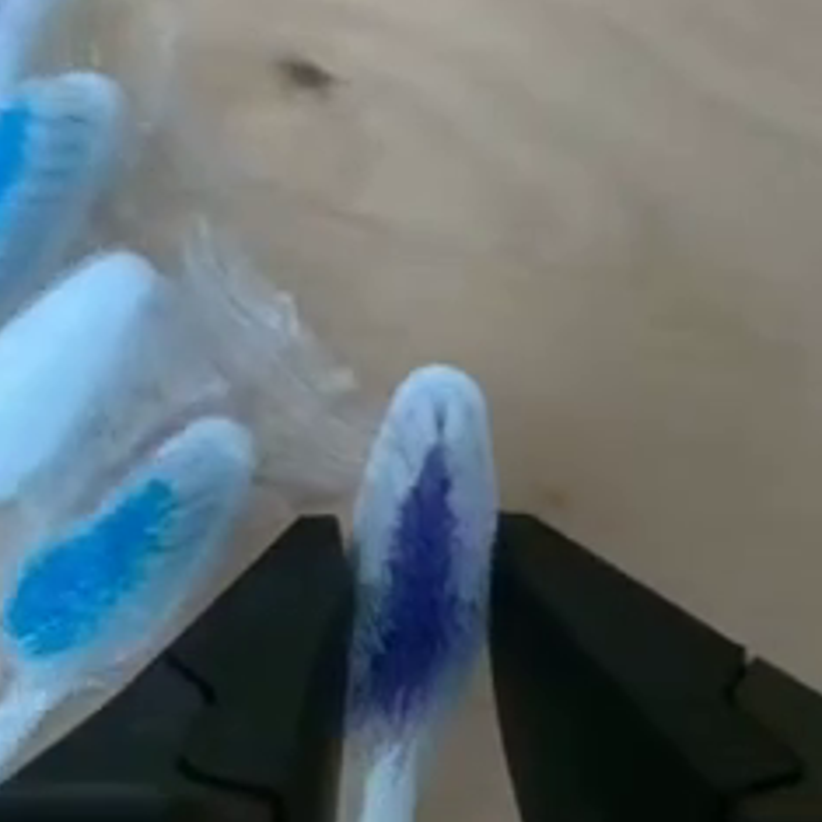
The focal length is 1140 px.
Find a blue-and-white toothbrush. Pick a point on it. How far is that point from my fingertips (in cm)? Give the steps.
Where the fingertips would meet: pixel (414, 559), depth ≈ 10.9 cm
Blue-and-white toothbrush: pixel (113, 571), depth ≈ 12.0 cm
Forward = object depth - fingertip depth = 12.0 - 10.9 = 1.1 cm
Right of the fingertips ≈ -3.1 cm
Down from the fingertips ≈ 0.3 cm
Distance = √(forward² + right² + down²) = √(1.1² + (-3.1)² + 0.3²) = 3.3 cm
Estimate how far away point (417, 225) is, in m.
0.120
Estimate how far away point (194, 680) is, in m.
0.071
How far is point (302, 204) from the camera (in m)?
0.122
